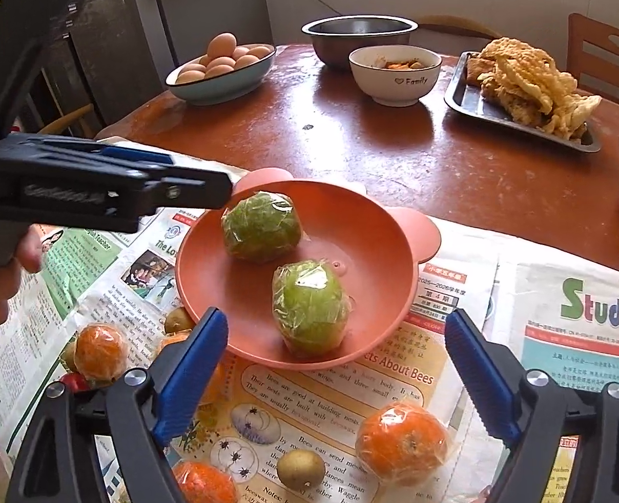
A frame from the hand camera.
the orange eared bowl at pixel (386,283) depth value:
7.2 inches
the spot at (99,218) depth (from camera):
3.5 inches
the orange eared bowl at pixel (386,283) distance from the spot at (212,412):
5.1 inches
